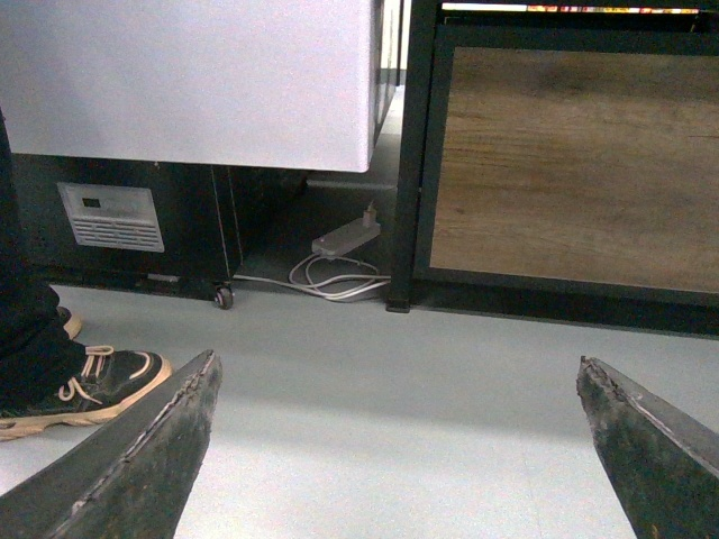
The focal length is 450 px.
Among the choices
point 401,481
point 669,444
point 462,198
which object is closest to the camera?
point 669,444

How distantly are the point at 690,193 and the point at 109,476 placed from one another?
95.6 cm

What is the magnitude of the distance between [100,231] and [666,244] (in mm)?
1152

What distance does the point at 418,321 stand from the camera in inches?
36.99

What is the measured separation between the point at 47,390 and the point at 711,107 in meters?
1.141

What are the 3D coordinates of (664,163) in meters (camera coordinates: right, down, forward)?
(0.514, -0.186, 0.744)

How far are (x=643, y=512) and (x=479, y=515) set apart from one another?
61.1 centimetres

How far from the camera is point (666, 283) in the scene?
33.65 inches

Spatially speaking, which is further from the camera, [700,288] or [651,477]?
[700,288]

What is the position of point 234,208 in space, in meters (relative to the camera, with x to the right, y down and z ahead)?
(-0.273, -0.145, 0.985)

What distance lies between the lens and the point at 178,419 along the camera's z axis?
3.10 inches

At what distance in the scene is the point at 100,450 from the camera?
6.7 cm

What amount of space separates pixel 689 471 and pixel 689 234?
92.3 centimetres

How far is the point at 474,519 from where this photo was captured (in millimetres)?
603

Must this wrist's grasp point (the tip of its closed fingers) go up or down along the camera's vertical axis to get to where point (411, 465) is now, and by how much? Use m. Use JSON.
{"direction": "down", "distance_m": 0.268}

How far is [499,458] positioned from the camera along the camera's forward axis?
680mm

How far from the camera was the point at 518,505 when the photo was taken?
61.7cm

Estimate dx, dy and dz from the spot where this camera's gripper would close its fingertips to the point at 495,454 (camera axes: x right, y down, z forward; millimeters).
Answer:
(203, 256, 584)

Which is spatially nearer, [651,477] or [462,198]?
[651,477]

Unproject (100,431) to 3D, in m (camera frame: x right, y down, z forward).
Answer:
(-0.042, 0.026, 0.072)

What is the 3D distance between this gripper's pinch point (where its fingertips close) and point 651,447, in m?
0.050

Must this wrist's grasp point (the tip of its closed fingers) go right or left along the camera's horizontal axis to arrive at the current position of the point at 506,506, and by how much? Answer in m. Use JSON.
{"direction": "right", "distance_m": 0.196}

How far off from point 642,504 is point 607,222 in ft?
2.757

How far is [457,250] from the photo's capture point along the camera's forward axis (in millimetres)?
875

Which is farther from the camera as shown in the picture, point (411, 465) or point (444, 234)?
point (444, 234)

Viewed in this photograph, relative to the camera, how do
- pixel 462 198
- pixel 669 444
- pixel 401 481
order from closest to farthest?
pixel 669 444 < pixel 401 481 < pixel 462 198

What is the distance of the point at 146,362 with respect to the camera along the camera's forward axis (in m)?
0.780
